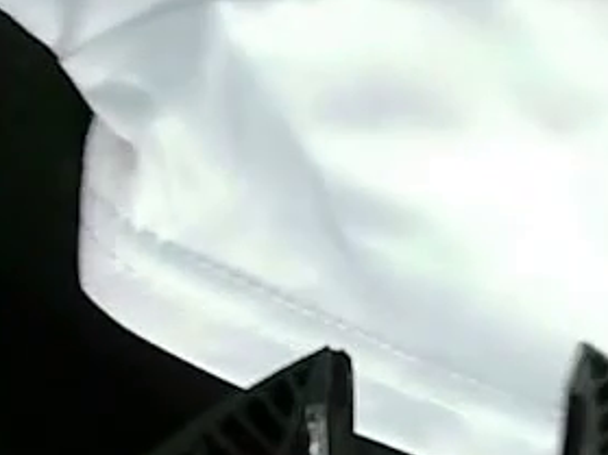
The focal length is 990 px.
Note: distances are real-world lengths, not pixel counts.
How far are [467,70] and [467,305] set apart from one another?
0.048 meters

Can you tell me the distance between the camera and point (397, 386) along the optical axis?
0.207 meters

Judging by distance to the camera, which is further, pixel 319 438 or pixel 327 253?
pixel 327 253

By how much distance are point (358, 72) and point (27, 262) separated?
0.078 m

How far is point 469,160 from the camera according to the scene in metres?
0.190

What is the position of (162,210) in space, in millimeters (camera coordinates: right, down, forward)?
(-28, -3, 196)

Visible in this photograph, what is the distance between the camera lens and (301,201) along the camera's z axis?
195mm

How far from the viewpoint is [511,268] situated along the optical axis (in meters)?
0.197

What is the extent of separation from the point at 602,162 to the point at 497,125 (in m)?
0.022

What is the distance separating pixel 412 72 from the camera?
0.185m

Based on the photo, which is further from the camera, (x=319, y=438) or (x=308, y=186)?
(x=308, y=186)

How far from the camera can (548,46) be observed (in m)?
0.181

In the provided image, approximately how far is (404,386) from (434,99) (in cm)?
6.2

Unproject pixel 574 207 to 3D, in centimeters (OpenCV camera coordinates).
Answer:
(5.3, -0.4, 19.2)

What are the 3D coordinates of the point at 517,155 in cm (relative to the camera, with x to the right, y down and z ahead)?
(4.1, -1.4, 18.9)

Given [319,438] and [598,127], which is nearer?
[319,438]

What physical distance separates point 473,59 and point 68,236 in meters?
0.088

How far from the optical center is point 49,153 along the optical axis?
7.79 inches

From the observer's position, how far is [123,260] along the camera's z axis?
0.654 feet

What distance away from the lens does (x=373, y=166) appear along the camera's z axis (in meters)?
0.192
